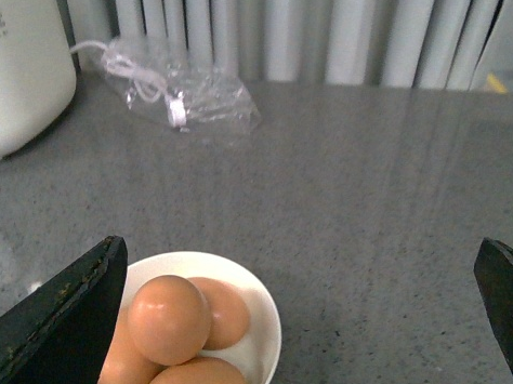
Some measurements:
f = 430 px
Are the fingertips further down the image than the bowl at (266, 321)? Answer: no
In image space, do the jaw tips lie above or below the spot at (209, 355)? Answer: above
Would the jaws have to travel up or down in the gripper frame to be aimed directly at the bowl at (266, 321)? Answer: down
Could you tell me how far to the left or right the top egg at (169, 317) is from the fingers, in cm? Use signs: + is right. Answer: -5.3
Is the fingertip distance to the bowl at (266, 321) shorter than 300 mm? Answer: yes
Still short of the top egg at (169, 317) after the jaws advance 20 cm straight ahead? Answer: no
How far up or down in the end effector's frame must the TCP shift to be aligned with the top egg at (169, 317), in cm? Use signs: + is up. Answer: -10.9
